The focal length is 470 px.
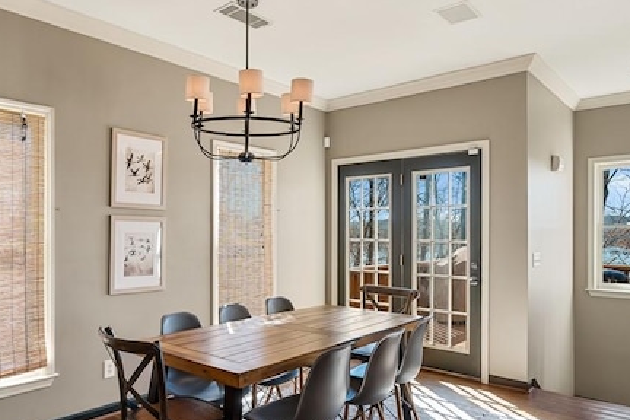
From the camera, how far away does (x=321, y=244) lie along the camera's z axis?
548 centimetres

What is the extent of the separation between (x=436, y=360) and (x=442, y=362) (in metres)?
0.06

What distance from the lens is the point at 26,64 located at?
2.93 metres

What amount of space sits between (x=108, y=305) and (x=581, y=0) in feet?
12.4

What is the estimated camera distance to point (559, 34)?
3786mm

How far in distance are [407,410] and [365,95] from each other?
3256mm

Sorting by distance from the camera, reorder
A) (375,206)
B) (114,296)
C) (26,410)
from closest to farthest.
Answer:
(26,410) < (114,296) < (375,206)

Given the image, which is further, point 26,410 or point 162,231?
point 162,231

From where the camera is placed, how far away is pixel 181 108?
152 inches

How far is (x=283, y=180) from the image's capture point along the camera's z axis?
16.4 feet

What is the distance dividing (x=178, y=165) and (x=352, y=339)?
6.92ft

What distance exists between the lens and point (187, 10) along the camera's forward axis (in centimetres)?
318

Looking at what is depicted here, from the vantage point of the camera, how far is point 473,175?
4547 mm

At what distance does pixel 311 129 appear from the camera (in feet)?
17.7

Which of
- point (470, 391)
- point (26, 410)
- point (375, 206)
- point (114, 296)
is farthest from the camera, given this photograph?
point (375, 206)

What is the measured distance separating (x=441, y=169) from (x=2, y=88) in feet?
12.2

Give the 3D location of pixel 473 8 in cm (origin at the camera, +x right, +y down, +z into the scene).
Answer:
(102, -132, 328)

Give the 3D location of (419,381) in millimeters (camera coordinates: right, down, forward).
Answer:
(952, 1583, 4348)

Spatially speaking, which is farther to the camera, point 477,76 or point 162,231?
point 477,76

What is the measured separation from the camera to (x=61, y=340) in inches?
119

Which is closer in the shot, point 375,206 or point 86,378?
point 86,378

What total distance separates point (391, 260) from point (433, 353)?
1.02m

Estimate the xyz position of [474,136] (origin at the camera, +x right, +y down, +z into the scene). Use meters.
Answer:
(1.45, -0.67, 4.53)
